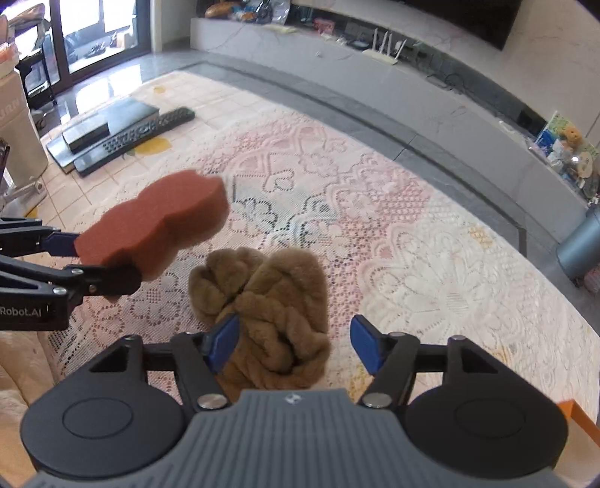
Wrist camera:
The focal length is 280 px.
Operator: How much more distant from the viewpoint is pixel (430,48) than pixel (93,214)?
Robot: 89.0 cm.
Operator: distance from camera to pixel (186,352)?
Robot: 7.9 cm.
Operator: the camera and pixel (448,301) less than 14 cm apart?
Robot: No.
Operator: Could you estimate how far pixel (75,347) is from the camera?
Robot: 18.8 cm.
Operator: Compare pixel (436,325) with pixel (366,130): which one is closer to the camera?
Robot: Pixel (436,325).
